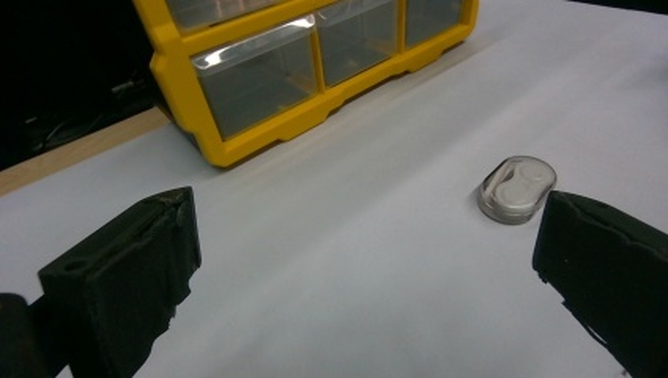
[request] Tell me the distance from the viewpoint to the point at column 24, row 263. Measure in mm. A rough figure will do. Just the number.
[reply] 264
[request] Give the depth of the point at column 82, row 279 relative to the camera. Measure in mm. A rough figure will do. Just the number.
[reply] 54
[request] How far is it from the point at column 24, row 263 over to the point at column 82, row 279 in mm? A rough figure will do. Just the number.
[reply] 294
